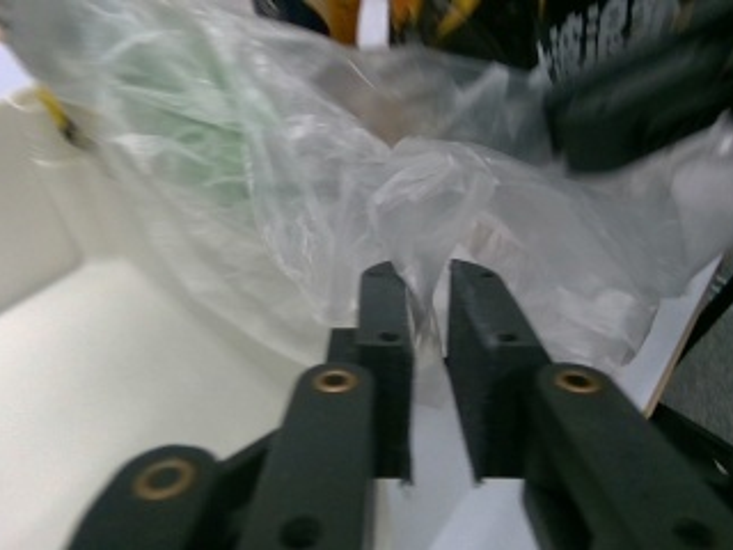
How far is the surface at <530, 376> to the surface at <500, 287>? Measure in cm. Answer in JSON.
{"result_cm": 2.6}

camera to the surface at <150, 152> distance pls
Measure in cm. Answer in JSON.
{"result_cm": 14.8}

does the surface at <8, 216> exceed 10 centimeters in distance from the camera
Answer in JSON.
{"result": true}

